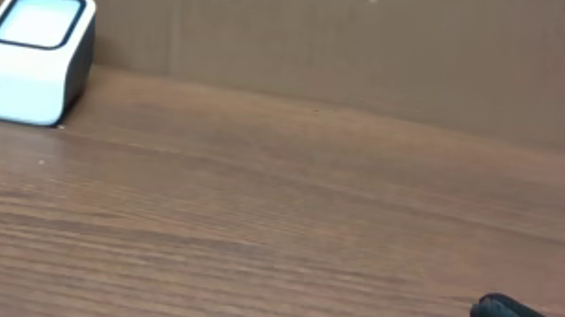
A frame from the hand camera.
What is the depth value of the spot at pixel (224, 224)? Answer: ~16.9 inches
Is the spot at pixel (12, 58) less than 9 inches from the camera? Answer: no
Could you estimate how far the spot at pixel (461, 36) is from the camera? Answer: ~23.3 inches
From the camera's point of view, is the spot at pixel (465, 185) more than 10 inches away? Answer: yes
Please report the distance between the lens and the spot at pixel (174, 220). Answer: ~16.6 inches
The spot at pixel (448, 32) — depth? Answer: ~23.2 inches
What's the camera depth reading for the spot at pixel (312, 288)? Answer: ~15.4 inches
